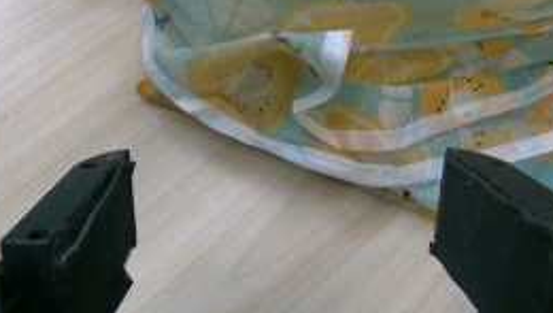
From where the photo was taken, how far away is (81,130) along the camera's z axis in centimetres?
18.6

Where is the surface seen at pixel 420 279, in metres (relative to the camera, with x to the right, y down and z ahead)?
(0.050, 0.043, 0.165)

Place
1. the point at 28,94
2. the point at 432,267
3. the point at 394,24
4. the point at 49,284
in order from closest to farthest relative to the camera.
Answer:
the point at 49,284 < the point at 394,24 < the point at 432,267 < the point at 28,94

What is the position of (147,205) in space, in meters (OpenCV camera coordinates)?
(-0.049, 0.018, 0.173)

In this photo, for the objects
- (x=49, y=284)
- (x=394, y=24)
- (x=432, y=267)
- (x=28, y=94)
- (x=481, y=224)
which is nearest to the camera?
(x=49, y=284)

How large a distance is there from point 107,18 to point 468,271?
0.193 metres

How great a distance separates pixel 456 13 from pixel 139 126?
0.125 m

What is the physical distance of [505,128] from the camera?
17.9 centimetres

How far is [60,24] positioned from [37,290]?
18.3cm

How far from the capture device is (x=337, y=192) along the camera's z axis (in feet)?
0.587

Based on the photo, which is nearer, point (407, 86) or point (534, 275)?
point (534, 275)

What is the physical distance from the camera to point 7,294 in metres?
0.065

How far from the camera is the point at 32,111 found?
0.189 metres

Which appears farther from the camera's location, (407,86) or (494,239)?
(407,86)

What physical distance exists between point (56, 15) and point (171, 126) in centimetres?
8.8

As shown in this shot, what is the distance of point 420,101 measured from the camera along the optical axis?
0.533 feet

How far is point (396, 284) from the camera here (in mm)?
164

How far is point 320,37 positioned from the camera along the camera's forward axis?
0.138m

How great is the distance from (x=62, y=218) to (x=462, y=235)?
0.239ft

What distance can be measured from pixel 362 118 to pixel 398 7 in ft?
0.118

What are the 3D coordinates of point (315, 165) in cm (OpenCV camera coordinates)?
(1.4, 0.3, 16.4)

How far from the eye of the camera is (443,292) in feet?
0.536

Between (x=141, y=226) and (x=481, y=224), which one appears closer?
(x=481, y=224)
